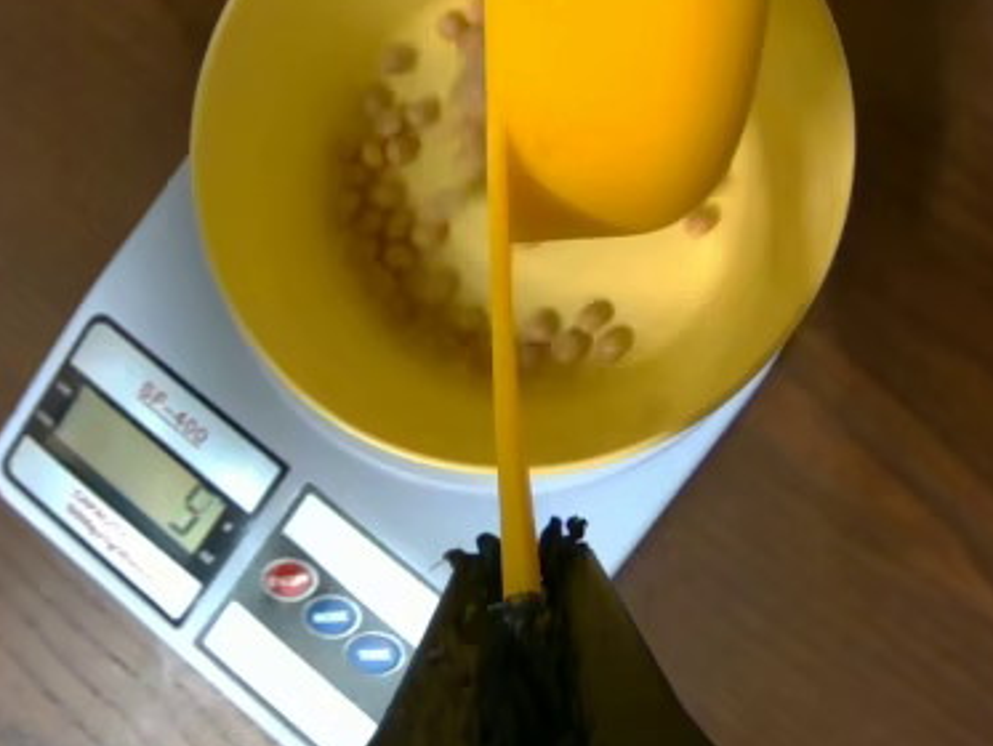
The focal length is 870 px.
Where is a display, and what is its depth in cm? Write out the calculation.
Location: (97, 432)
Opposite edges: (70, 411), (210, 530)
Apparent size = sqrt((210 - 70)^2 + (530 - 411)^2) = 184 px
True size ≈ 5.0 cm
Distance from the camera = focal length * true size / apparent size = 870 * 5.0 / 184 = 23.6 cm
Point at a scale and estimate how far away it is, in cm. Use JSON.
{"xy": [262, 531], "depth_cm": 22.1}
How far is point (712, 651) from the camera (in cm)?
22.5
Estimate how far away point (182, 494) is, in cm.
22.6
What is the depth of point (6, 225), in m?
0.258
